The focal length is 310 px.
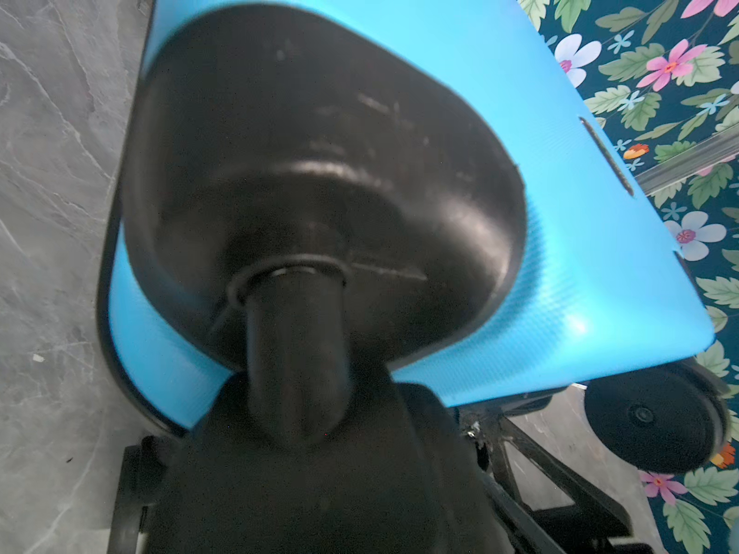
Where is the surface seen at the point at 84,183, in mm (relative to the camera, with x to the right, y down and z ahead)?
(-222, -68, 217)

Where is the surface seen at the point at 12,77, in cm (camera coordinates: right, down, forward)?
(-27.8, -14.6, 21.1)

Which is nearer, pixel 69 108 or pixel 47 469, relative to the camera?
pixel 47 469

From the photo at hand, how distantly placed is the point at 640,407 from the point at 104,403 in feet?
0.992

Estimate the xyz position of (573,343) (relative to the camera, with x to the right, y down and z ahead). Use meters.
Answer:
(0.050, 0.015, 0.084)

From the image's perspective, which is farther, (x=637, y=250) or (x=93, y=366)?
(x=93, y=366)

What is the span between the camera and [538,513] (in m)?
0.075

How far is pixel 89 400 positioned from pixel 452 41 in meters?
0.259

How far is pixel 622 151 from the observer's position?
0.654m

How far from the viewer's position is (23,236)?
0.603 ft

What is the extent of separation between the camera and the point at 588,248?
91 mm

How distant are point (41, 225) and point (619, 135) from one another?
0.824 meters

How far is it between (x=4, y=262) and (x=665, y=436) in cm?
38.3

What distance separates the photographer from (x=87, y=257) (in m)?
0.202

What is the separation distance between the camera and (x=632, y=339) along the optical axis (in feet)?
0.328

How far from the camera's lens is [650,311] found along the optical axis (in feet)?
0.350

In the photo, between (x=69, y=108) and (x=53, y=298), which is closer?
(x=53, y=298)

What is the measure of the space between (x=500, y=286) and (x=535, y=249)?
1.4cm

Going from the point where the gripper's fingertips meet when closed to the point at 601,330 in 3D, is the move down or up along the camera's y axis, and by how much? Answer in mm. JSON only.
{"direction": "up", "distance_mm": 39}

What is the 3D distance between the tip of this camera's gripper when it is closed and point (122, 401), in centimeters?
18.1

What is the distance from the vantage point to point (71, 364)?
178 mm

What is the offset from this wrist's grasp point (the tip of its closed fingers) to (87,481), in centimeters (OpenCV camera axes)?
(-15.6, 6.3, 7.2)

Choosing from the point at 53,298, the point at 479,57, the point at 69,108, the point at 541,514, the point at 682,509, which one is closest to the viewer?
the point at 541,514

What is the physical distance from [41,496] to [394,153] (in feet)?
0.823

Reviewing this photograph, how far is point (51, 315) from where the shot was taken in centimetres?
17.9

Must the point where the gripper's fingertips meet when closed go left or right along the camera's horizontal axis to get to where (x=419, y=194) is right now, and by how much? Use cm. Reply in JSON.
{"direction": "right", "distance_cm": 2.1}

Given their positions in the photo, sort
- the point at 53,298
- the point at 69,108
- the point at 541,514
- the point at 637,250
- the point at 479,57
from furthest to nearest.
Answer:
the point at 69,108 > the point at 53,298 > the point at 637,250 > the point at 479,57 > the point at 541,514
